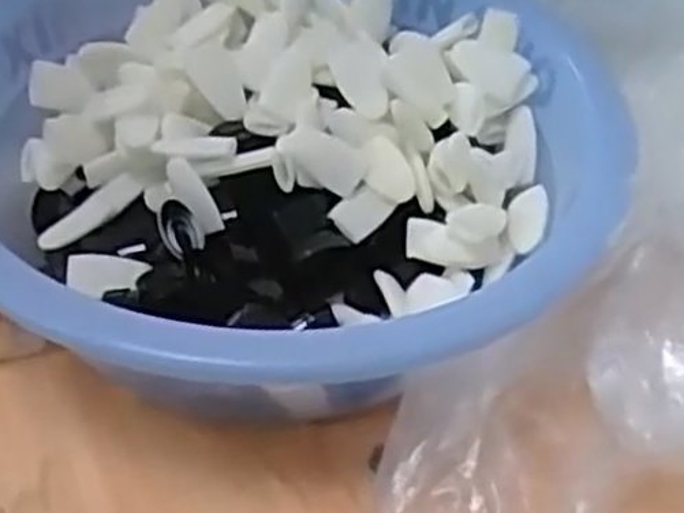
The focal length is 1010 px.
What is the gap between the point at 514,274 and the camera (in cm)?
41.3

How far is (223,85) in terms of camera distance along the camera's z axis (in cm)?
57.5

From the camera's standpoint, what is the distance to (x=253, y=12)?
59.4cm

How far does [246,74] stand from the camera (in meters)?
0.577

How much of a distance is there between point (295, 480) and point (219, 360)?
0.362 feet

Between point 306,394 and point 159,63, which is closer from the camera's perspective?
point 306,394

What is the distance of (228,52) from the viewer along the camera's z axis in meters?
0.585

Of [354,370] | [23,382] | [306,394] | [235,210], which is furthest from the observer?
[235,210]

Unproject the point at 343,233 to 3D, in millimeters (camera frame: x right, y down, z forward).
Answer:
(1, -12, 546)

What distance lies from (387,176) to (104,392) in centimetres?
18.5

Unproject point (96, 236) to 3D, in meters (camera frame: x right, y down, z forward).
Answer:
(-0.131, -0.011, 0.538)

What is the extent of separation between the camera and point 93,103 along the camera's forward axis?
1.859ft

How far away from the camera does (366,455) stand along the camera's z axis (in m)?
0.474

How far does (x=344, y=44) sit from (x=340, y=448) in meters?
0.233

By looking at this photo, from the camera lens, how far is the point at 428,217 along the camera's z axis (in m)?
0.531

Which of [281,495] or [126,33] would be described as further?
[126,33]

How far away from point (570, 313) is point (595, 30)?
202 mm

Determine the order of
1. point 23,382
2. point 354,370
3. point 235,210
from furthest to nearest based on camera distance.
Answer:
point 235,210, point 23,382, point 354,370

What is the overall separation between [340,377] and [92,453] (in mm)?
157

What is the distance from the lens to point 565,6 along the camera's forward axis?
585mm

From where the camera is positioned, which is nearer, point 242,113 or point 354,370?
point 354,370

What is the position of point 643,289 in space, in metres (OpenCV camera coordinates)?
(0.138, 0.015, 0.467)

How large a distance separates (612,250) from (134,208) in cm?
26.1
